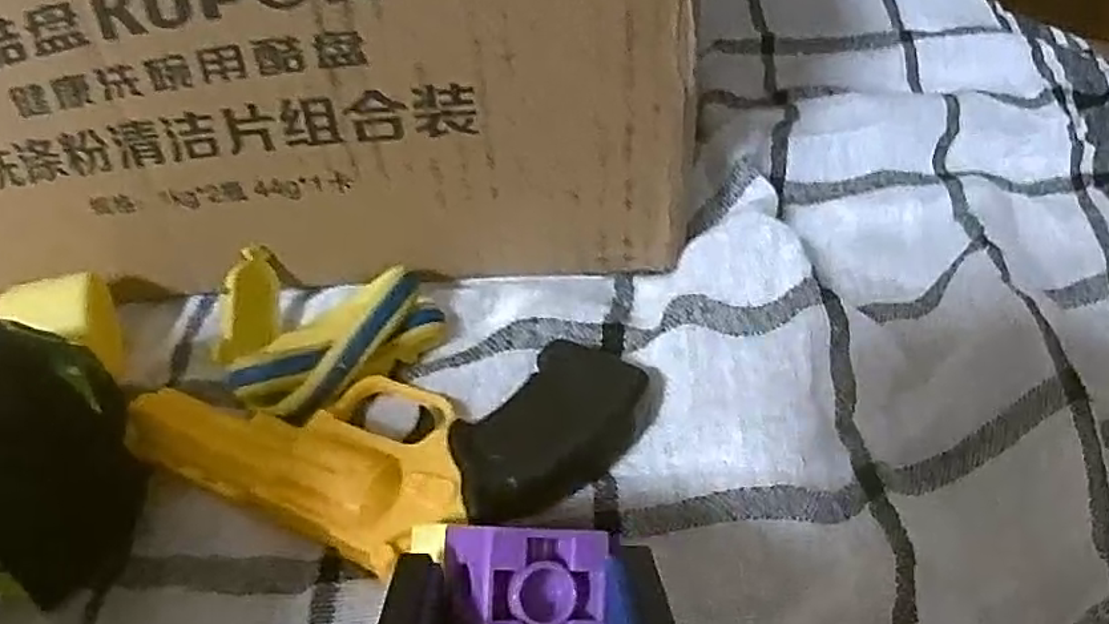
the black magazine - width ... 2.6 cm.
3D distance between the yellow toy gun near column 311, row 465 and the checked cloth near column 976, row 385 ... 14.9 cm.
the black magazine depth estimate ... 16.9 cm.
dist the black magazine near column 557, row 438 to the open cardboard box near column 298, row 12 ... 10.3 cm.
